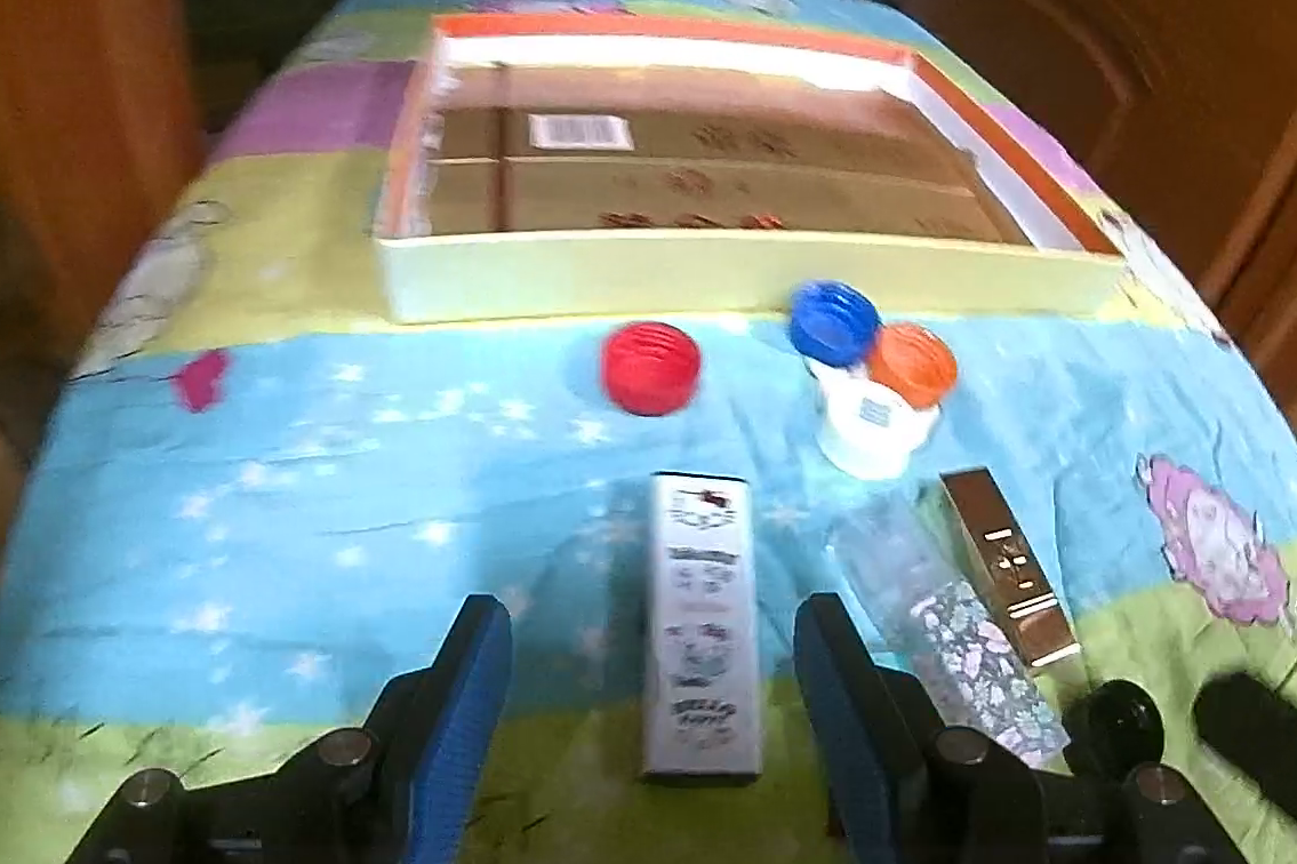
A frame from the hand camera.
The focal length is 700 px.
The estimated width of the white box is 2.6 cm.
Seen from the camera, the tabletop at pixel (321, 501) lies at a depth of 17.0 cm.
distance from the white box at pixel (703, 633) to the tabletop is roughly 10.4 cm
Seen from the camera, the white box lies at a depth of 15.3 cm.
